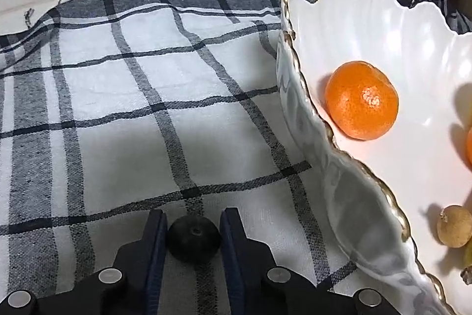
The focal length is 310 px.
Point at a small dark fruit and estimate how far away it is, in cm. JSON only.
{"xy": [192, 238], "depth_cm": 11.5}
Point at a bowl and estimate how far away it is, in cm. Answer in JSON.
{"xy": [386, 189], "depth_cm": 6.0}
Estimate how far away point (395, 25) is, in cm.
19.6
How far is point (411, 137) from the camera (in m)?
0.170
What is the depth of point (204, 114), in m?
0.176
